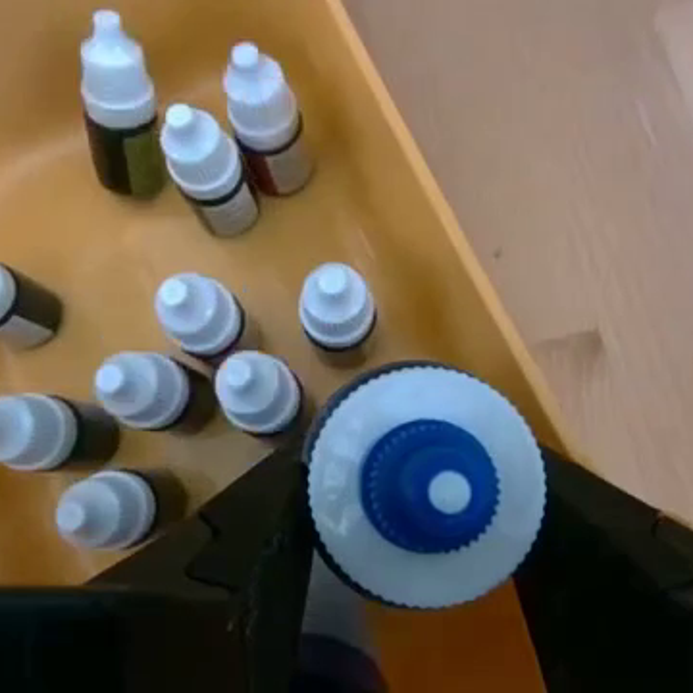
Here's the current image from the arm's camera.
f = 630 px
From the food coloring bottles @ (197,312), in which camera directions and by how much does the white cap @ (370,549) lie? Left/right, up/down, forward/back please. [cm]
3.6 cm to the right, 3.2 cm down, 6.2 cm back
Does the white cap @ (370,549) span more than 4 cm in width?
Nope
